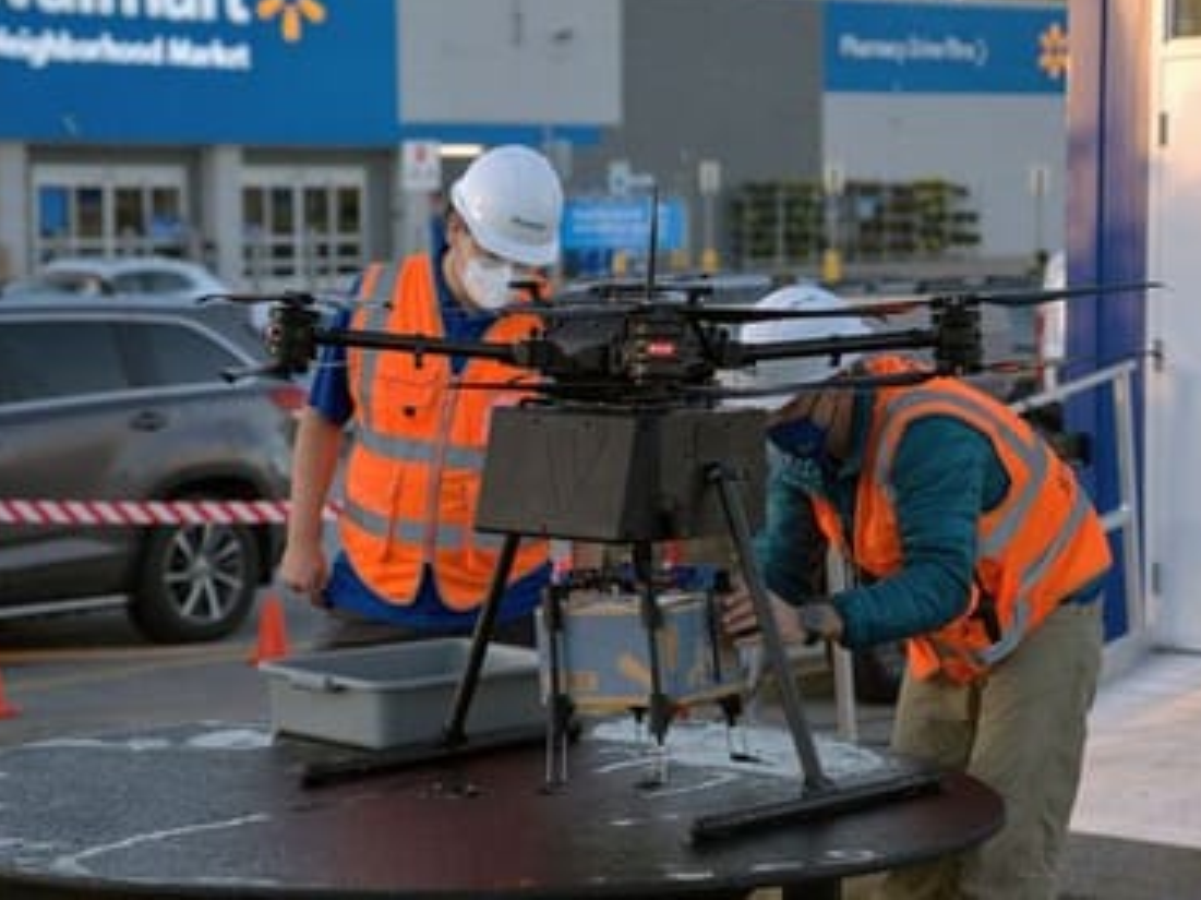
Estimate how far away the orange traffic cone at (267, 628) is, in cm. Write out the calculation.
Opposite edges: (270, 590), (258, 665)
Actual size ~ 36.2 cm
Size in the image = sqrt((270 - 258)**2 + (665 - 590)**2) = 76 px
Focal length ~ 2610 px
Depth = focal length * actual size / size in the image = 2610 * 36.2 / 76 = 1243.2 cm
